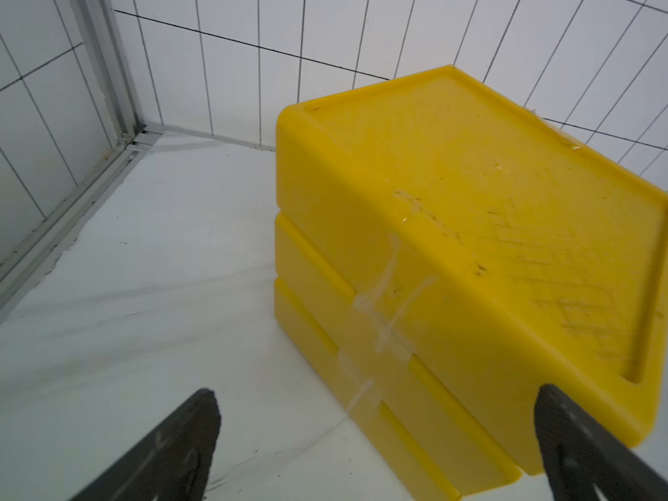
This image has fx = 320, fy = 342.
Relative to the jaws and in their own frame, the yellow plastic drawer at column 496, row 241 is 61 mm right, 10 mm up and 68 mm forward.
